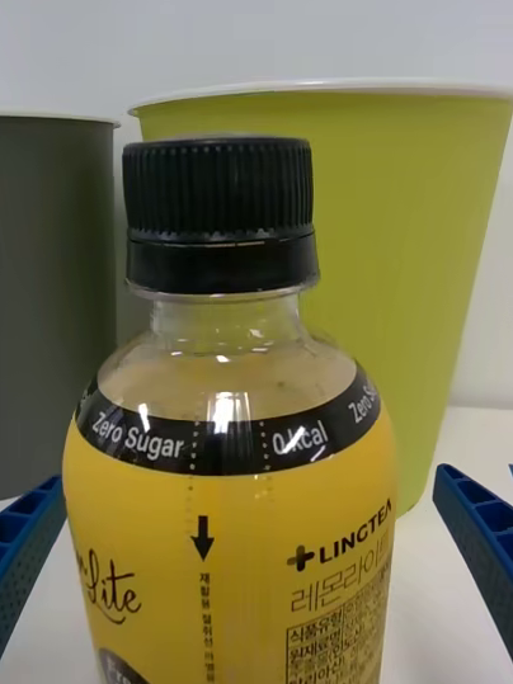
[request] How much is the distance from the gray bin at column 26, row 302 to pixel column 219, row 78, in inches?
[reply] The distance is about 8.3 inches.
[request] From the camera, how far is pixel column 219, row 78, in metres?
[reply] Roughly 0.355 metres from the viewpoint.
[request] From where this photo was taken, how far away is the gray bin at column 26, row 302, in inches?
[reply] Its depth is about 11.2 inches.
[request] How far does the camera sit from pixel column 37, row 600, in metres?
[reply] Looks like 0.247 metres.
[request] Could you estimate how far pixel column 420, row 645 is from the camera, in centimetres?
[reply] I'd estimate 22.1 centimetres.
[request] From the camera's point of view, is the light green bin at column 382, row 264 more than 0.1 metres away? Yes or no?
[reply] Yes.
